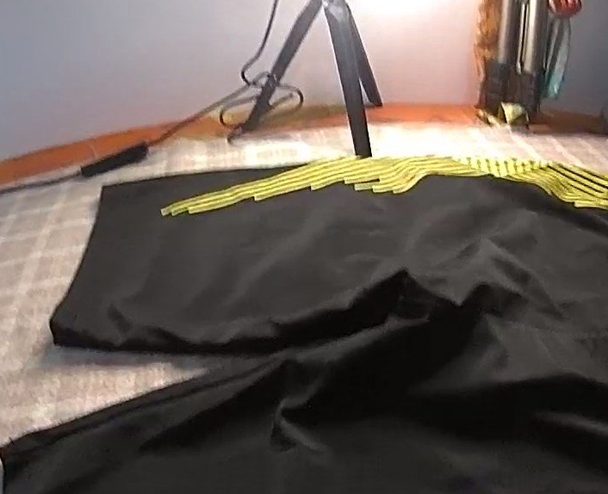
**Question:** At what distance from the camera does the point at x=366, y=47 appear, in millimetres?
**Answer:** Roughly 581 mm.

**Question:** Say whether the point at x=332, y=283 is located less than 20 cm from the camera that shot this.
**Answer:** Nope.

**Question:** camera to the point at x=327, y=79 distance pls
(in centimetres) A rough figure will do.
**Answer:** Roughly 60 cm.

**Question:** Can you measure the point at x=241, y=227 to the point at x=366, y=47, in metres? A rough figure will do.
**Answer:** Roughly 0.31 m.

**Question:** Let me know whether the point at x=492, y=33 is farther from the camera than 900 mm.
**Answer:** Nope.

